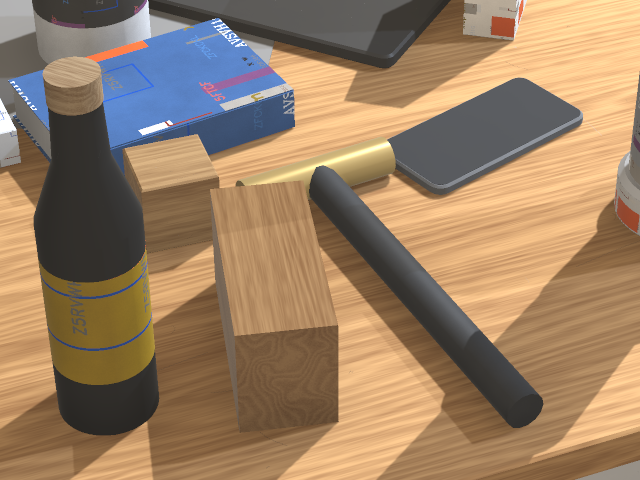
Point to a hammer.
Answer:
[406,271]

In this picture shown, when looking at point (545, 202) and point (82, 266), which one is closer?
point (82, 266)

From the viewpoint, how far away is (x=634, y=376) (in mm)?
1066

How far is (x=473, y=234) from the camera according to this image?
46.41 inches

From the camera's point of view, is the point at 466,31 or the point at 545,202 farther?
the point at 466,31

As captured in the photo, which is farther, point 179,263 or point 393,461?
point 179,263

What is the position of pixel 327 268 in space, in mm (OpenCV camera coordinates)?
(5, 19, 1152)

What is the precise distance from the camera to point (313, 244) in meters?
1.050

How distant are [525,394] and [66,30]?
0.497m

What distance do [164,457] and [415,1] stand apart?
0.522 m

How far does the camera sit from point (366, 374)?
1.070 m

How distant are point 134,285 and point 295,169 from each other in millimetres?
246

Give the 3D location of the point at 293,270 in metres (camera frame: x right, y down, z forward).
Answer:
(-0.015, 0.018, 1.031)

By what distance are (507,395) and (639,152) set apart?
8.45 inches

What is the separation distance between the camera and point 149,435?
103.0 cm

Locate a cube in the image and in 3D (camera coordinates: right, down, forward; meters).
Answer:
(172,190), at (-0.095, -0.032, 1.141)

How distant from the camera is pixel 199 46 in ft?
4.294

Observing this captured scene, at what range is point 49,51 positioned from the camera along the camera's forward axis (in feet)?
4.403

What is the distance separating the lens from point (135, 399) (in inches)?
40.23
